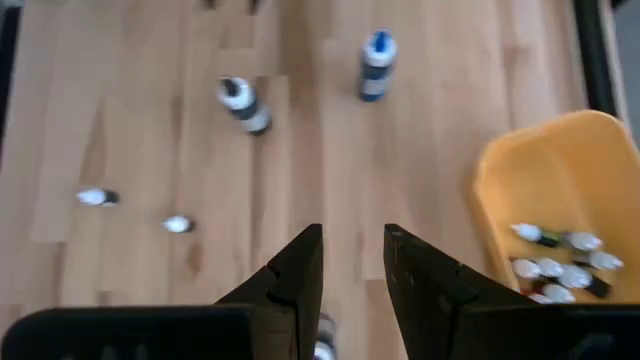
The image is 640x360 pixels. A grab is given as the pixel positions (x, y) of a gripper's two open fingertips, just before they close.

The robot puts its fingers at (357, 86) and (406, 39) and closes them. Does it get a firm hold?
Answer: Yes

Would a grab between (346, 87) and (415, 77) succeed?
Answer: No

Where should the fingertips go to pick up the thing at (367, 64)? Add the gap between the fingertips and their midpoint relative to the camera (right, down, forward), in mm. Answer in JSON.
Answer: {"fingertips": [[351, 53], [402, 64]], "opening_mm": 51, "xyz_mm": [52, -121, 320]}

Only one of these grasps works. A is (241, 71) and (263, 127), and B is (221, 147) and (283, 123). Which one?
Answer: A

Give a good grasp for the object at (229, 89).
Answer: [[215, 102], [268, 103]]

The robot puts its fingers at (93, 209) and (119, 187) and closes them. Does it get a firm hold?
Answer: Yes

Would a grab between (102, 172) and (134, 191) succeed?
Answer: No

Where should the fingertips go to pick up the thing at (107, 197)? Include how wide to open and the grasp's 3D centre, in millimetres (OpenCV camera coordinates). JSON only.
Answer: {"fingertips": [[102, 213], [110, 182]], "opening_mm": 36, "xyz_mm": [-255, 20, 374]}

